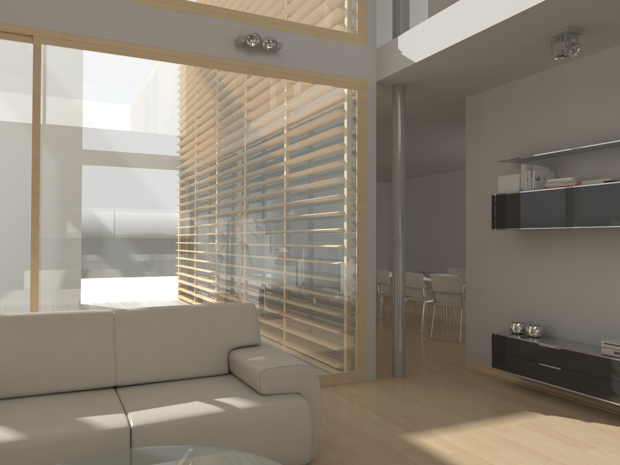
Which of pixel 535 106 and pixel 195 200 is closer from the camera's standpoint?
pixel 195 200

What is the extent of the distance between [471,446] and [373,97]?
3.02m

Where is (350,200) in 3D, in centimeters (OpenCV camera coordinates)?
(36, -29, 476)

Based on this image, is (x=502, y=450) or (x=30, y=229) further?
(x=30, y=229)

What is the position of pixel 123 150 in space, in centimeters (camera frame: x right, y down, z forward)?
(-136, -60, 392)

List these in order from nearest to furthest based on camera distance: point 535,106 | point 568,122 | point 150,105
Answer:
point 150,105, point 568,122, point 535,106

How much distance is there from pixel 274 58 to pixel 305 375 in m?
2.70

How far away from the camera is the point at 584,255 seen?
419 cm

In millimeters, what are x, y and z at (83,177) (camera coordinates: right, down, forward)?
(-1602, -388, 3803)

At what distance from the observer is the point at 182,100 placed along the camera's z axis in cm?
411

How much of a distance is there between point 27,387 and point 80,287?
1080mm

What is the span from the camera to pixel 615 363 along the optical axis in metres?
3.64

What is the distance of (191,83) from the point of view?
4145 millimetres

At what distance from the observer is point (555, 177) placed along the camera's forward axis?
4.44 m

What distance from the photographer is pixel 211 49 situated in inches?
166

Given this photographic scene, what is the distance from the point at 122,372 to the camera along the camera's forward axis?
301 centimetres

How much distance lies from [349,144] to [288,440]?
2.76 meters

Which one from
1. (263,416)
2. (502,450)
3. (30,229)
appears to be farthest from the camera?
(30,229)

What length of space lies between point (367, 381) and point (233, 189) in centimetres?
208

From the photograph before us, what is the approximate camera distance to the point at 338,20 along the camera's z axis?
15.5 feet

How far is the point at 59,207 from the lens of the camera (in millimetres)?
3730

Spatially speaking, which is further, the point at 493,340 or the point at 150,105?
the point at 493,340

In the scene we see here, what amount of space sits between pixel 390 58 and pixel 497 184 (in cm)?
154
